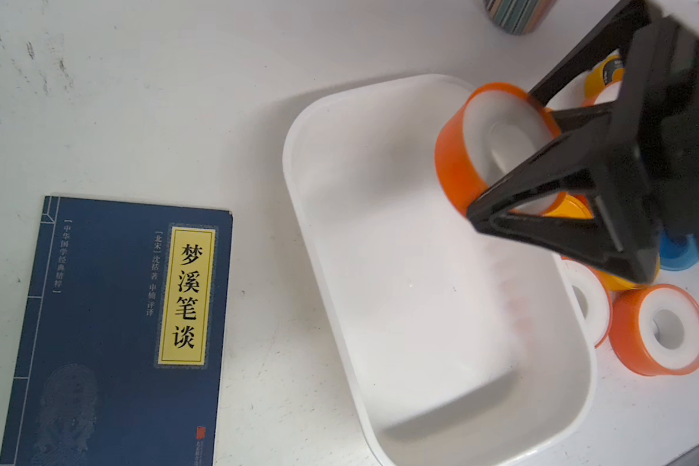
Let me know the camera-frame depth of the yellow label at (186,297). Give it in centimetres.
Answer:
27.7 cm.
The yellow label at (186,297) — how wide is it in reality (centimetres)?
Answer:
Maybe 3.0 cm.
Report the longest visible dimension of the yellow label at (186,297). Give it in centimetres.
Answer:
I'd guess 9.1 cm.
